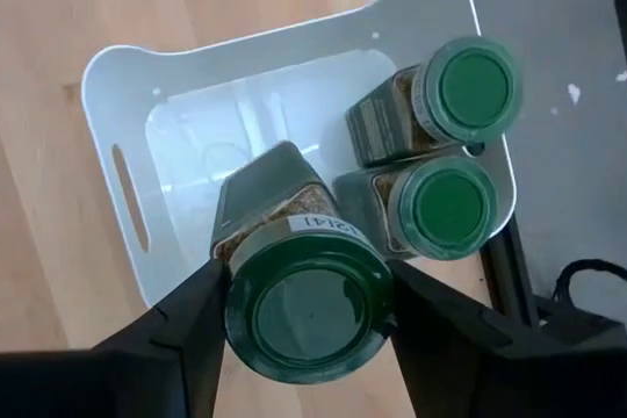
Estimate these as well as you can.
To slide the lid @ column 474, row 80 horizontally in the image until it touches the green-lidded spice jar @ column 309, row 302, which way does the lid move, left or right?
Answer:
Left.
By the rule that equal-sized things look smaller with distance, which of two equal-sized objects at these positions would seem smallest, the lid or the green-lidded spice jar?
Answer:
The lid.
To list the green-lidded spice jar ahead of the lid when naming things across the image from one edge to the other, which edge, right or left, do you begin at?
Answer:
Left.
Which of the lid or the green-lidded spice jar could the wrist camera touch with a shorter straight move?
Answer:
The green-lidded spice jar.
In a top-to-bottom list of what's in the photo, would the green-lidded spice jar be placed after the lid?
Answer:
Yes.
